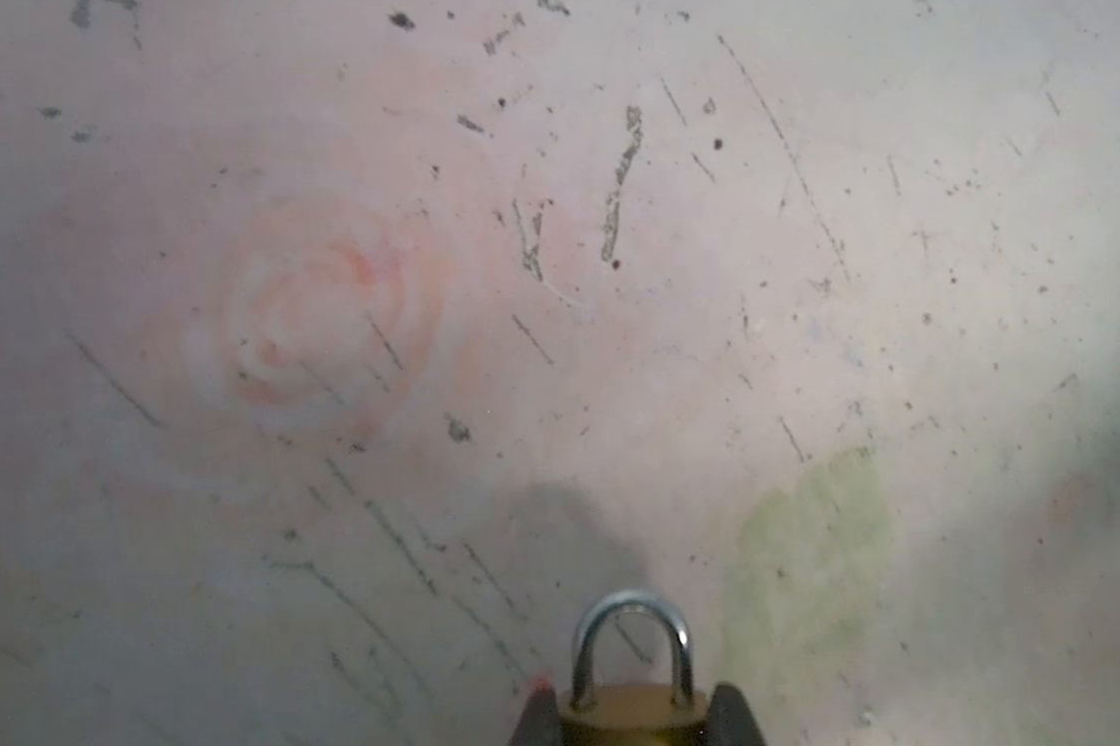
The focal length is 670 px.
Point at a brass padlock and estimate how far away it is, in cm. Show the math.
Location: (631, 730)
Opposite edges: (564, 730), (704, 730)
Span in the image = 704 − 564 = 140 px
True span ≈ 1.8 cm
Distance = focal length × true span / span in the image = 670 × 1.8 / 140 = 8.6 cm
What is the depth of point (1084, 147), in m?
0.146
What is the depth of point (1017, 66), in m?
0.145
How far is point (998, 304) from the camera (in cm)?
13.6
